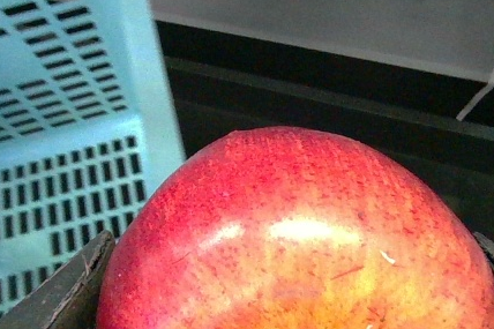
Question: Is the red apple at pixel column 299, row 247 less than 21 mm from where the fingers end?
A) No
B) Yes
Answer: A)

